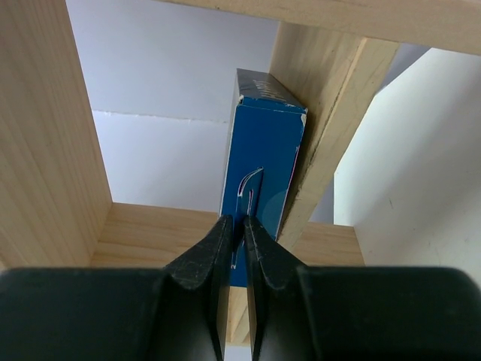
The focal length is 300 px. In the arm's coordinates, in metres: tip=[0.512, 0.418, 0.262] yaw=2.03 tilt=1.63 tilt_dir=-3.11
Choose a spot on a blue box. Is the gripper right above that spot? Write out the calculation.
Blue box: at (267, 118)
Going straight down, the gripper lands at: (236, 217)
Error right in the image ≈ 0.052 m
Error up in the image ≈ 0.001 m
Image right, in the arm's axes = (cos(yaw), sin(yaw)) = (cos(2.03), sin(2.03)) = (-0.443, 0.896)
Image up, in the arm's axes = (-sin(yaw), cos(yaw)) = (-0.896, -0.443)
Move = error right · image right + error up · image up = 0.052 · (-0.443, 0.896) + 0.001 · (-0.896, -0.443) = (-0.024, 0.046) m
Target = tip + move = (0.512, 0.418) + (-0.024, 0.046) = (0.488, 0.464) m
Length of the move = √((-0.024)² + 0.046²) = 0.052 m
Lined up (within 0.02 m)? 0.052 ≥ 0.02, so no
